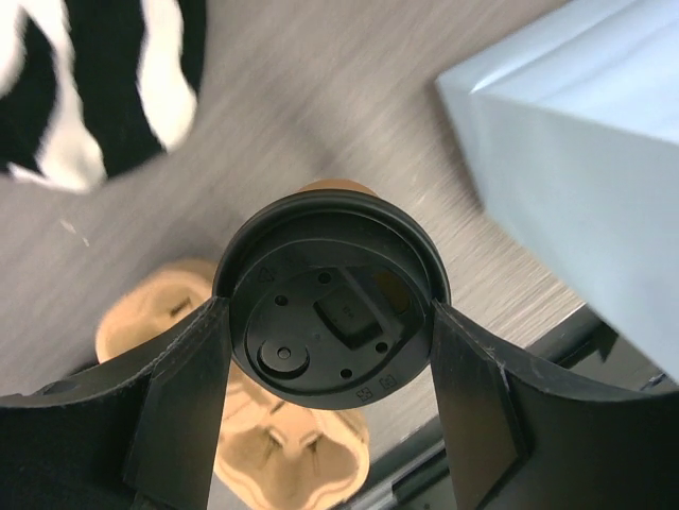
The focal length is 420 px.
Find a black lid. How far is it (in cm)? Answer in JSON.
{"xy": [331, 275], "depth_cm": 13.6}
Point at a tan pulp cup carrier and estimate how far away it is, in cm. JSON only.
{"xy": [286, 456], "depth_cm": 33.8}
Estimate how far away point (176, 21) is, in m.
0.26
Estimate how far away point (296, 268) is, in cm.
13.3
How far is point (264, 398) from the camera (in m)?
0.29
